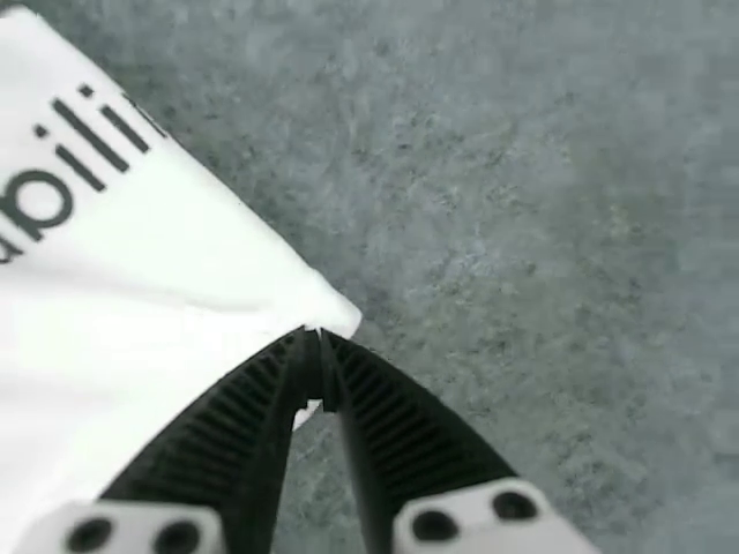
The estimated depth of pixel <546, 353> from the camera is 17 cm.
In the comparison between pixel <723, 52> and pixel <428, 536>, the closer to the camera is pixel <428, 536>.
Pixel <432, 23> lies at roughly 15 cm from the camera.
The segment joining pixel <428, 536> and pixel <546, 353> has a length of 11 cm.
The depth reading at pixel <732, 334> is 18 cm.
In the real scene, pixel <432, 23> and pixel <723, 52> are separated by 9 cm, point to point.
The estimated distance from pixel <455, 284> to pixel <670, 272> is 7 cm.
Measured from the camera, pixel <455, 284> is 16 cm away.
